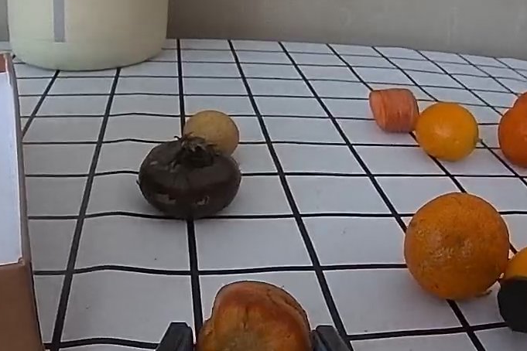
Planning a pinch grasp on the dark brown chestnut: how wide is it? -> 4.1 centimeters
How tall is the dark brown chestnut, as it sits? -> 2.8 centimeters
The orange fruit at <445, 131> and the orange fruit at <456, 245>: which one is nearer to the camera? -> the orange fruit at <456, 245>
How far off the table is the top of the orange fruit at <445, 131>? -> 3.0 centimeters
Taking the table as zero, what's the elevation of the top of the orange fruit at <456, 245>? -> 3.6 centimeters
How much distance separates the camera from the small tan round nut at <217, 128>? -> 29.2 centimeters
